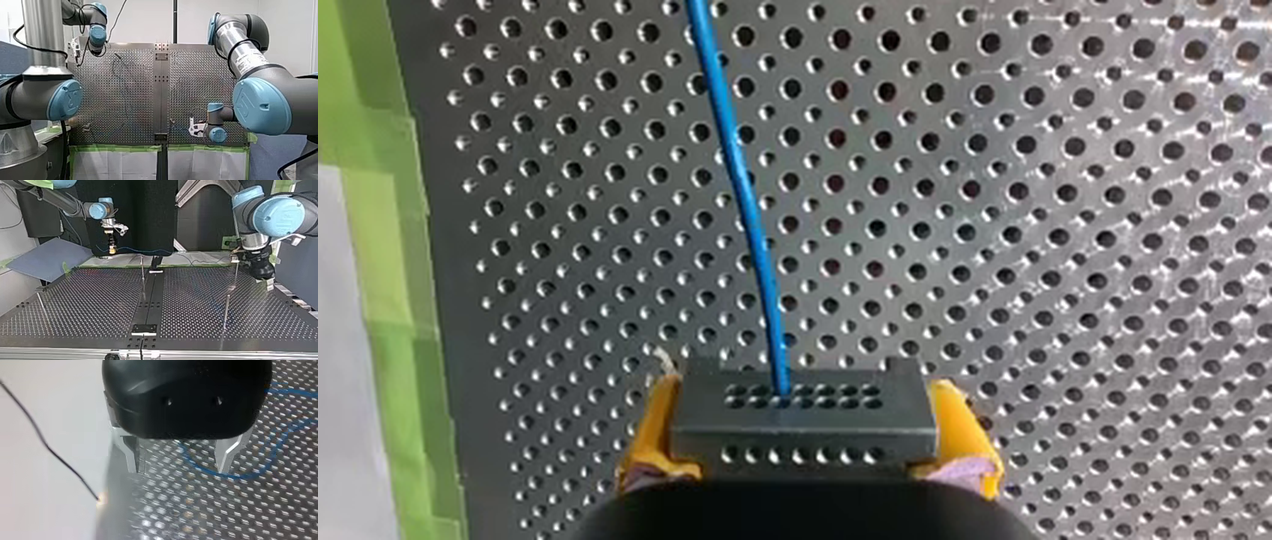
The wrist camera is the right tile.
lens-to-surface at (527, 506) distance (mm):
418
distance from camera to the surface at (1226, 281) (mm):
330
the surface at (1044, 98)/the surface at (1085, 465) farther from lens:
surface at (1085, 465)
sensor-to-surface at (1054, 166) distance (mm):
320
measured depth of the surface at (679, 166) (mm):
333
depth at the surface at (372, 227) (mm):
360
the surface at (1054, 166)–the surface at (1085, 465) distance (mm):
159
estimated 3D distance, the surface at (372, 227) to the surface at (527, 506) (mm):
176
